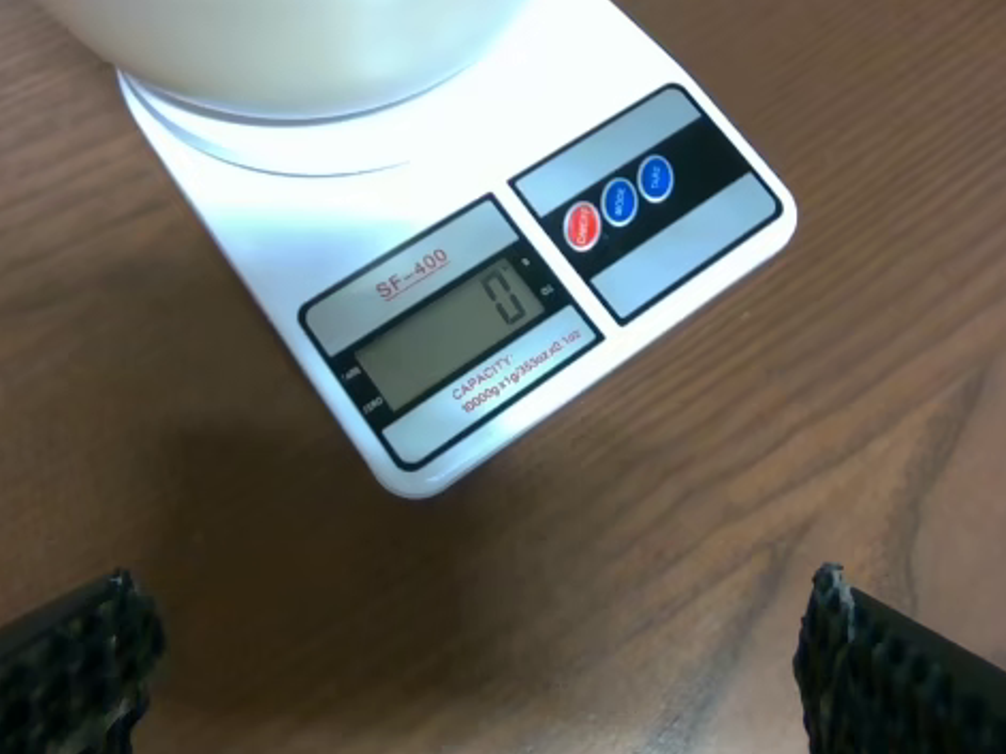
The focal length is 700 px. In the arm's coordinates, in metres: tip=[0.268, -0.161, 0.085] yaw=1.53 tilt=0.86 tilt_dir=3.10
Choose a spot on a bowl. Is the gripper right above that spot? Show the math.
Bowl: at (297, 56)
Going straight down, the gripper lands at: (477, 647)
Error right in the picture: about -0.041 m
Error up in the picture: about 0.116 m
Picture right, in the arm's axes = (cos(yaw), sin(yaw)) = (cos(1.53), sin(1.53)) = (0.041, 0.999)
Picture up, in the arm's axes = (-sin(yaw), cos(yaw)) = (-0.999, 0.041)
Move = error right * picture right + error up * picture up = -0.041 * (0.041, 0.999) + 0.116 * (-0.999, 0.041) = (-0.118, -0.036) m
Target = tip + move = (0.268, -0.161) + (-0.118, -0.036) = (0.150, -0.197) m
Length of the move = sqrt((-0.118)^2 + (-0.036)^2) = 0.123 m
Lined up (within 0.02 m)? 0.123 >= 0.02, so no
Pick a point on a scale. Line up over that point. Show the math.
Scale: at (460, 315)
Going straight down, the gripper lands at: (477, 647)
Error right in the picture: about -0.006 m
Error up in the picture: about 0.086 m
Picture right, in the arm's axes = (cos(yaw), sin(yaw)) = (cos(1.53), sin(1.53)) = (0.041, 0.999)
Picture up, in the arm's axes = (-sin(yaw), cos(yaw)) = (-0.999, 0.041)
Move = error right * picture right + error up * picture up = -0.006 * (0.041, 0.999) + 0.086 * (-0.999, 0.041) = (-0.086, -0.002) m
Target = tip + move = (0.268, -0.161) + (-0.086, -0.002) = (0.182, -0.163) m
Length of the move = sqrt((-0.086)^2 + (-0.002)^2) = 0.086 m
Lined up to begin with (within 0.02 m)? 0.086 >= 0.02, so no
